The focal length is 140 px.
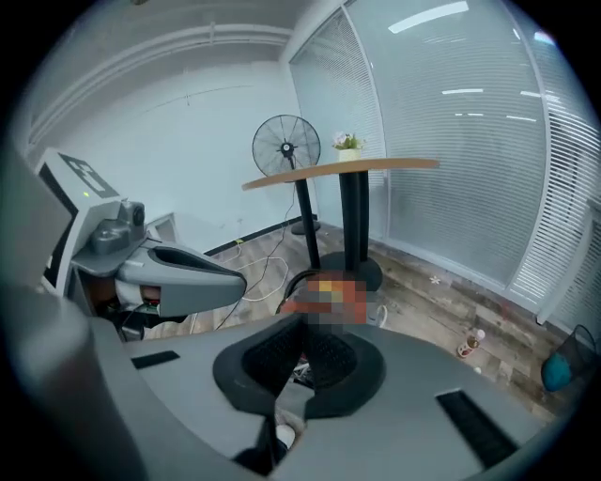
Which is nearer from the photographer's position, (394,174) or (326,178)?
(394,174)

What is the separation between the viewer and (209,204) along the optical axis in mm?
1590

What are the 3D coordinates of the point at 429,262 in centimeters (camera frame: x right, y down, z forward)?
(102.2, 17.7, 91.2)

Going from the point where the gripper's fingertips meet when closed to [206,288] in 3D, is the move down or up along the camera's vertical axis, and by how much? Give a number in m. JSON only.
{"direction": "up", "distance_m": 0.018}

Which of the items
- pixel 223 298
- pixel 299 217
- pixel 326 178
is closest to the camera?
pixel 223 298

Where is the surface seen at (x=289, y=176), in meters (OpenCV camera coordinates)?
(-0.034, -0.163, 0.338)

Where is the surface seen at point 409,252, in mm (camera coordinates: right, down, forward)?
(938, 102, 1069)

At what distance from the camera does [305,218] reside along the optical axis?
37.46 inches

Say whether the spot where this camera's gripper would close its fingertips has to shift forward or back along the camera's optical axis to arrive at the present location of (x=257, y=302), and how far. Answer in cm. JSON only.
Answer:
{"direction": "forward", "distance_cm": 85.4}

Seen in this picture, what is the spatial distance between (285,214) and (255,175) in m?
0.71

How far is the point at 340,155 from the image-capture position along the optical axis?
70.6 cm

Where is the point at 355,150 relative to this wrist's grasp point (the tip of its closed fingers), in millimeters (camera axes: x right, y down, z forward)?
(287, -534, 550)

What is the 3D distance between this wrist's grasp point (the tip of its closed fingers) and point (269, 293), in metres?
1.01

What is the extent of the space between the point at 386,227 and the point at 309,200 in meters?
0.83

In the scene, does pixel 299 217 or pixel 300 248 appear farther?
pixel 299 217

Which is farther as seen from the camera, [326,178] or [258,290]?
[326,178]

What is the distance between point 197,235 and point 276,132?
5.278 feet

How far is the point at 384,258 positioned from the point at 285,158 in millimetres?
1514

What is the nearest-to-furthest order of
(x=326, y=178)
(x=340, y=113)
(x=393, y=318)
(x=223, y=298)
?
(x=223, y=298), (x=393, y=318), (x=340, y=113), (x=326, y=178)

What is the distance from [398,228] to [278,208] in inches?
62.02

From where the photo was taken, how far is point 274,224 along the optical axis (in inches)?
83.17

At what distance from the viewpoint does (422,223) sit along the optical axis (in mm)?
896

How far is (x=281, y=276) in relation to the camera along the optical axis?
1178 mm

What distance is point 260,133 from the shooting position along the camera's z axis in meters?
1.34

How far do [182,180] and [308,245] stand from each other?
1.71 m

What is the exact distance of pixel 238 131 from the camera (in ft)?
4.68

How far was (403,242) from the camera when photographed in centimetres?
111.9
